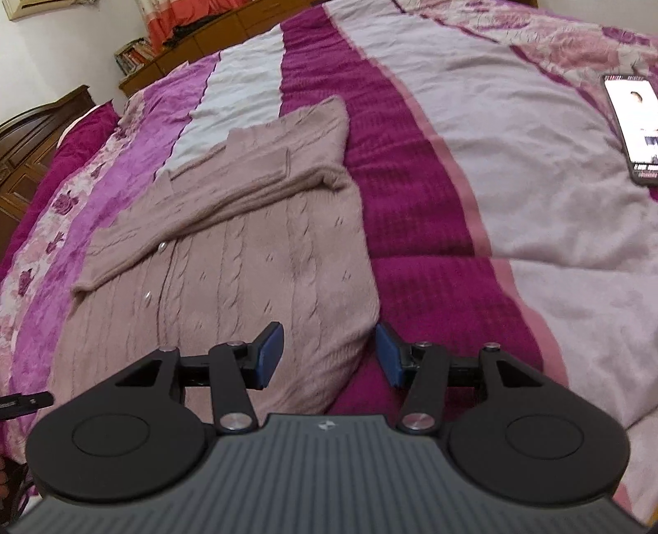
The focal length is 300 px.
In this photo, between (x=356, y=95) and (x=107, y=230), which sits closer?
(x=356, y=95)

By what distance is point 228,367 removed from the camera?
0.080 m

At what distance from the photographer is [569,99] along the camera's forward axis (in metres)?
0.226

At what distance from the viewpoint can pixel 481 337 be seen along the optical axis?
135 mm

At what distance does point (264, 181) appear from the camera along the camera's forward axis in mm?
296

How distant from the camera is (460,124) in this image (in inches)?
10.40

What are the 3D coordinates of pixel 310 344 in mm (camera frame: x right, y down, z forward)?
(-12, 49, 193)

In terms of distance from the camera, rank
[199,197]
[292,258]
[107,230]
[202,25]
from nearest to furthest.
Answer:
[292,258], [199,197], [107,230], [202,25]

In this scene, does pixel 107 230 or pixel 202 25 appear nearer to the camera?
pixel 107 230

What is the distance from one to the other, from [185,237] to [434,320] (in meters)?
0.277

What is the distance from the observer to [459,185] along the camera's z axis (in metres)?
0.228

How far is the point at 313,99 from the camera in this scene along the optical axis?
435 mm

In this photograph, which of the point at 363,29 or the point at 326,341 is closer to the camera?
the point at 326,341

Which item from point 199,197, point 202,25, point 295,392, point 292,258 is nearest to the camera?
point 295,392

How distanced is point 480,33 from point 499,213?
1.501 feet

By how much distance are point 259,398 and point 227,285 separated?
0.363 feet

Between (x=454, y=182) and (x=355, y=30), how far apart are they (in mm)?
731

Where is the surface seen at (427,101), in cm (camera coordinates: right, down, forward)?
(11.7, -19.4, 31.2)

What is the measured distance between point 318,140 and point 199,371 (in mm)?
300

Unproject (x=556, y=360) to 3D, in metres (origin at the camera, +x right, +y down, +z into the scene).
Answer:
(0.113, 0.048, 0.118)

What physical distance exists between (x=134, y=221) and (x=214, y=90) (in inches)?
23.02

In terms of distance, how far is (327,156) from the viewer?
287mm

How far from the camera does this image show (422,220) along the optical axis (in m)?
0.222
